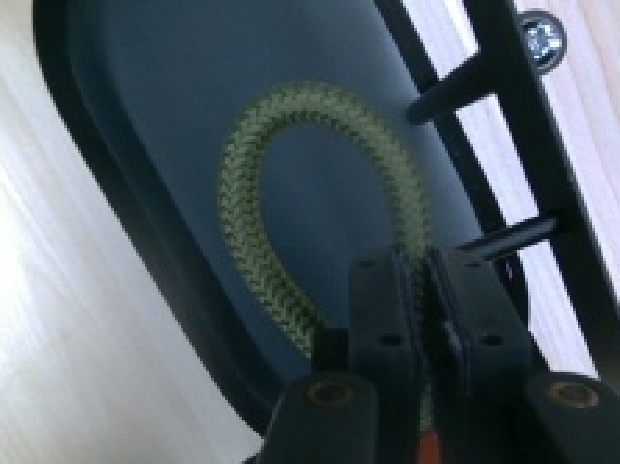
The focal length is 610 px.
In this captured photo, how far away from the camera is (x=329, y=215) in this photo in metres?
0.297

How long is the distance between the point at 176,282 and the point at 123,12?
12.8 centimetres

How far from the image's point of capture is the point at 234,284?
30.6cm

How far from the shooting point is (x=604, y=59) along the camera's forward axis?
0.284m

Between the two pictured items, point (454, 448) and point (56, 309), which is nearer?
point (454, 448)

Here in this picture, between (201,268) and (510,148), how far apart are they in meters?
0.163

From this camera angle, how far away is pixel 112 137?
0.979 feet

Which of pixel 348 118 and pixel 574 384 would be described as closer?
pixel 574 384

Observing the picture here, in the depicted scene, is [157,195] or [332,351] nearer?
[332,351]

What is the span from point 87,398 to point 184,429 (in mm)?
52

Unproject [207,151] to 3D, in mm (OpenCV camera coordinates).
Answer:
(-48, -38, 297)

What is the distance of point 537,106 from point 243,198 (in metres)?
0.055

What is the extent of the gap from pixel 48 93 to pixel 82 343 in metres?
0.124

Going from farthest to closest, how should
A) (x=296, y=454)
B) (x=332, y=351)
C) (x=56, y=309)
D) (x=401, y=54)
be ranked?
(x=56, y=309) → (x=401, y=54) → (x=332, y=351) → (x=296, y=454)

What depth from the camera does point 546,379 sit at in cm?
7.2

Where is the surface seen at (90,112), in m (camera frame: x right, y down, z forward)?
(-0.102, -0.056, 0.296)

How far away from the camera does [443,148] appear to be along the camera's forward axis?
29.0 centimetres

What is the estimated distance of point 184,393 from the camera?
315mm

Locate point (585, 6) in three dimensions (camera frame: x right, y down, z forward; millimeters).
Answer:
(131, -107, 282)

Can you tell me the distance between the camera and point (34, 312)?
313mm

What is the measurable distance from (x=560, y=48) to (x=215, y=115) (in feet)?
0.663

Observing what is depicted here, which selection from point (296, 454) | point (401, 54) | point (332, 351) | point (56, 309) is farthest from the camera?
point (56, 309)

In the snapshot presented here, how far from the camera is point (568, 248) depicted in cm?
11.1
